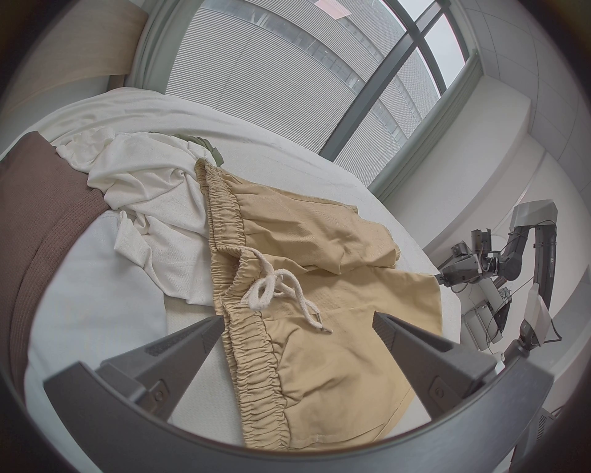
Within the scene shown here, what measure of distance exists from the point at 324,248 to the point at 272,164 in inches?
13.31

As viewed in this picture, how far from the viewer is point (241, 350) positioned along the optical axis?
0.296 feet

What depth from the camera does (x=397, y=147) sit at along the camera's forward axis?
140.5 centimetres

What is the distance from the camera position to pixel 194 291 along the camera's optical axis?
4.49 inches

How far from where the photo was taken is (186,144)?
207 millimetres

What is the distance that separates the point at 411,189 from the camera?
5.389ft

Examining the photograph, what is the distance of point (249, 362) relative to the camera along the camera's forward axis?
88 millimetres

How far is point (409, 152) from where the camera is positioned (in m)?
1.371

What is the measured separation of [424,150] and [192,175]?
87.74 inches

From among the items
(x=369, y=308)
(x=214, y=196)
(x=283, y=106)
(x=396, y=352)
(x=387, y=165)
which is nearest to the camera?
(x=396, y=352)

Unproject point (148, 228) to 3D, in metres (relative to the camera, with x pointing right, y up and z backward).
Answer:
(-0.128, 0.007, -0.108)

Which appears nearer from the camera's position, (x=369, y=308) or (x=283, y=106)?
(x=369, y=308)

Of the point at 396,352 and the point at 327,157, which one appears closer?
the point at 396,352

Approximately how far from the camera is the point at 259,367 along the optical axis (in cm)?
8.9

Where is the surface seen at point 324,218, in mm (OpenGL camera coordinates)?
(48, 29, -253)

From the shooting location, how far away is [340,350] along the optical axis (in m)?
0.145

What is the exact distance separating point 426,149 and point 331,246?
84.28 inches

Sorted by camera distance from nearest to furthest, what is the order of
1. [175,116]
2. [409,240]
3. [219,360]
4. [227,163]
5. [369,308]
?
[219,360] < [369,308] < [227,163] < [175,116] < [409,240]

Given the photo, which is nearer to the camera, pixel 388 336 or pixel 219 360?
pixel 388 336

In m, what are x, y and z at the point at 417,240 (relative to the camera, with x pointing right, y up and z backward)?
(1.436, -0.041, -1.588)

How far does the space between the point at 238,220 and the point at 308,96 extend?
1296 mm

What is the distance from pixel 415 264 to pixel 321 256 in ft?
1.802

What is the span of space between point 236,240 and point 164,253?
0.209 ft
